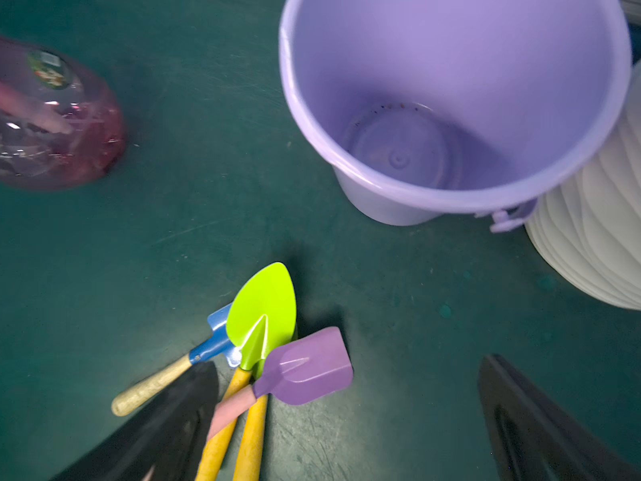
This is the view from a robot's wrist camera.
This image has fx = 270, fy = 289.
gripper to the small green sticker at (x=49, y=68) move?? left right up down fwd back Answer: left 276mm, then up 99mm, then forward 223mm
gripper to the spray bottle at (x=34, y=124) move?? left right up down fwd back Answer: left 296mm, then up 54mm, then forward 207mm
